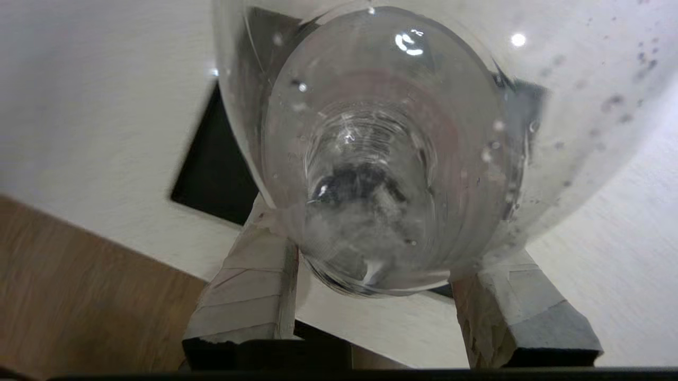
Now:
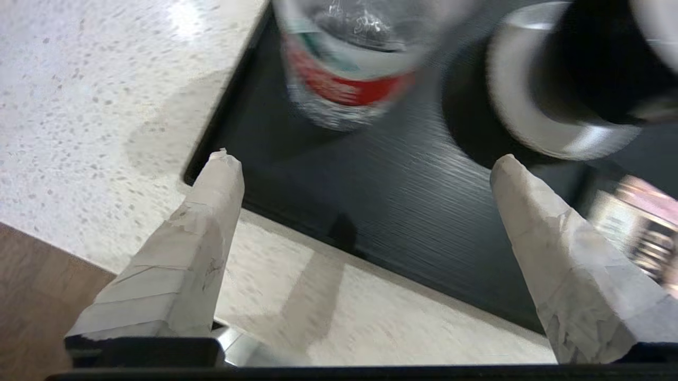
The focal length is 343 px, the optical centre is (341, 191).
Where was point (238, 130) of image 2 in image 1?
[198, 177]
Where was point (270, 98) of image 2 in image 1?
[213, 158]
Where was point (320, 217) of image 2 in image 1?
[241, 219]
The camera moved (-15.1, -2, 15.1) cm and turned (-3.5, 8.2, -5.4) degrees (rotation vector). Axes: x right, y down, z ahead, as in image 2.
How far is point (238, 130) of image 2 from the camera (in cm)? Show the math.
Match in image 1: (198, 177)
Lens distortion: small
With the camera's turn undone = (198, 177) rotated by (3.5, -8.2, 5.4) degrees = (138, 137)
Parallax in x = 138 - 238 = -100 px
Pixels from centre = 138 - 341 = -203 px
Depth = (focal length · move right - pixels from centre · move ahead) / parallax = (343 · (-15.1) - (-203) · 15.1) / (-100) = (-5179.3 - (-3065.3)) / (-100) = -2114 / (-100) = 21.1 cm
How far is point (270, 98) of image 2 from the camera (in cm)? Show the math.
Match in image 1: (213, 158)
Lens distortion: small
With the camera's turn undone = (213, 158) rotated by (3.5, -8.2, 5.4) degrees = (157, 118)
Parallax in x = 157 - 270 = -113 px
Pixels from centre = 157 - 341 = -184 px
Depth = (focal length · move right - pixels from centre · move ahead) / parallax = (343 · (-15.1) - (-184) · 15.1) / (-113) = (-5179.3 - (-2778.4)) / (-113) = -2400.9 / (-113) = 21.2 cm
